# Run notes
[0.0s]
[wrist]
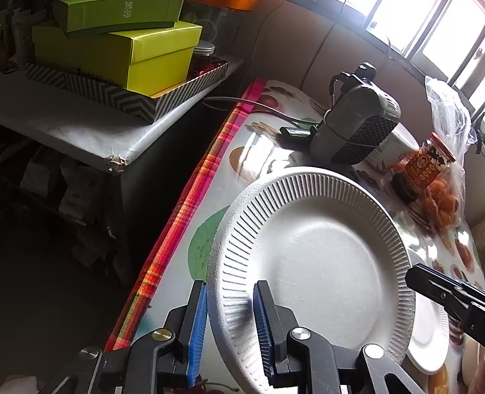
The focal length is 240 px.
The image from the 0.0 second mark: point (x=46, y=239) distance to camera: 66.0cm
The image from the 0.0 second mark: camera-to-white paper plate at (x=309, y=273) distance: 15.0cm
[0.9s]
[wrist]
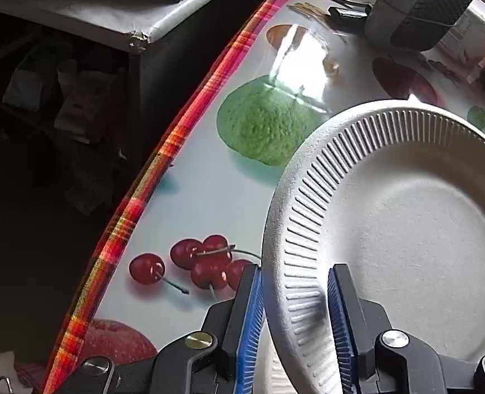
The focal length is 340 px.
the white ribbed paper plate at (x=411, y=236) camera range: 14.6cm
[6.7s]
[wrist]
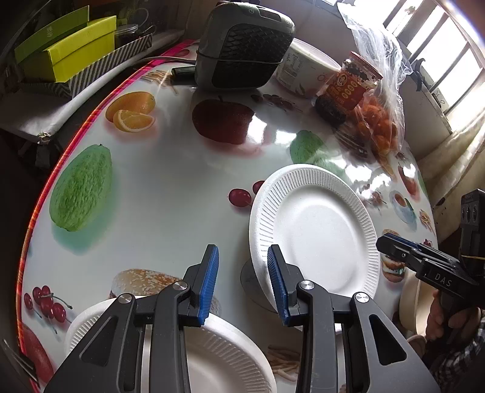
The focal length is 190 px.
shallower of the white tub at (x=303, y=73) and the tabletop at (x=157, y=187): the tabletop
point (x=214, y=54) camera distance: 15.7cm
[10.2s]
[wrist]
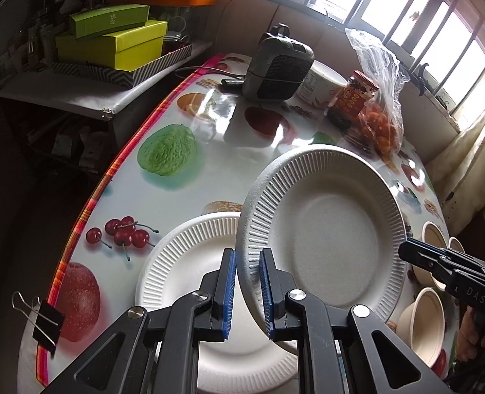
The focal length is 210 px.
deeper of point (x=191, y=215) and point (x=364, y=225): point (x=191, y=215)
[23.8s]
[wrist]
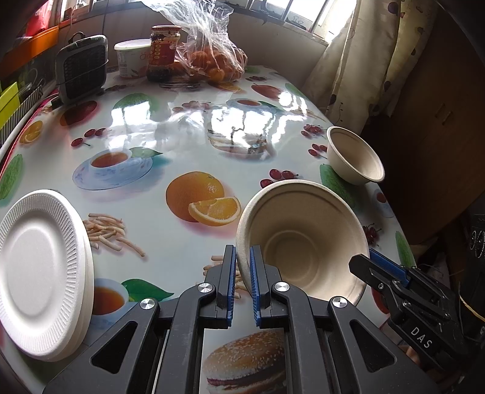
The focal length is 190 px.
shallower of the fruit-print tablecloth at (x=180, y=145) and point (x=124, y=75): the fruit-print tablecloth at (x=180, y=145)
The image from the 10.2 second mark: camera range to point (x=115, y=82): 30.4cm
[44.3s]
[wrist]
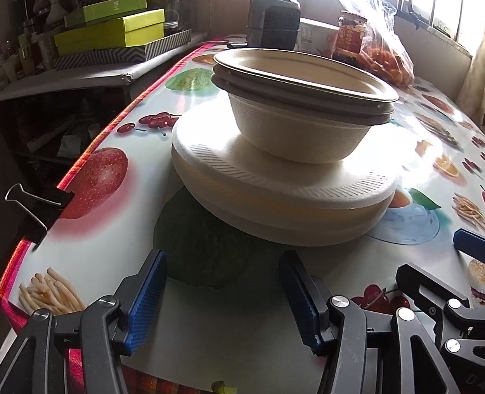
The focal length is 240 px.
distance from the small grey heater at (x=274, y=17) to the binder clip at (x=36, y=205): 46.6cm
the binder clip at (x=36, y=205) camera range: 13.6cm
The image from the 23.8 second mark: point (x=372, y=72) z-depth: 39.3cm
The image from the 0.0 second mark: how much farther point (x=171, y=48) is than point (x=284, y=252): 12.5cm
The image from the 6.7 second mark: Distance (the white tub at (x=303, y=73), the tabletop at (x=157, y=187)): 28.5cm
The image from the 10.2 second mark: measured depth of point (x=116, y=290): 15.0cm
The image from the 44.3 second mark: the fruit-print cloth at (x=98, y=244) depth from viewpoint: 12.6cm
